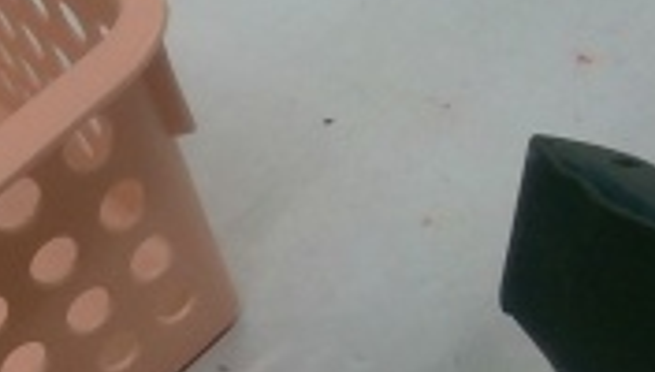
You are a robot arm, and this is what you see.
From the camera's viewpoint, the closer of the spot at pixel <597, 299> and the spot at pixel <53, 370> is the spot at pixel <597, 299>.
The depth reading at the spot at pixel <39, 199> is 12.1 cm.
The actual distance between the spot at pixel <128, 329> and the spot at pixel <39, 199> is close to 4.0 cm.
